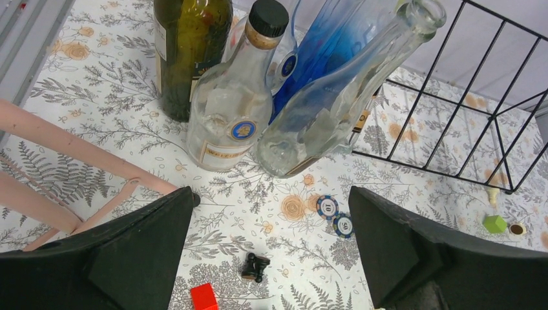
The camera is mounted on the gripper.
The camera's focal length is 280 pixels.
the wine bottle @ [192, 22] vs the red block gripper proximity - the wine bottle
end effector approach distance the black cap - 12.2cm
